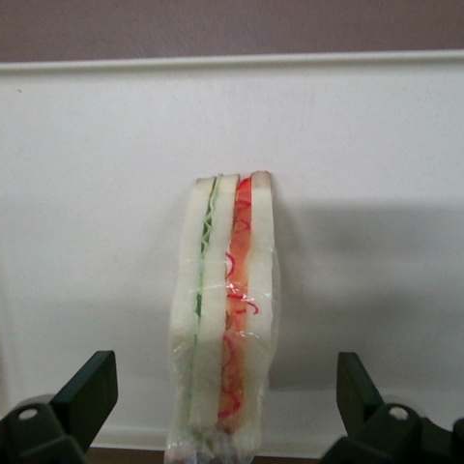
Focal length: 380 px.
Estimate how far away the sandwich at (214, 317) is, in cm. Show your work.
Physical span ≈ 5.2 cm
Edges: (170, 316), (279, 319)
Span in pixels = √((279 − 170)² + (319 − 316)²) = 109 px
Distance = focal length × physical span / span in pixels = 380 × 5.2 / 109 = 18.1 cm
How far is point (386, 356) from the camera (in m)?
0.254
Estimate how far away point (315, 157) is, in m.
0.226
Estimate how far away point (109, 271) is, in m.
0.254
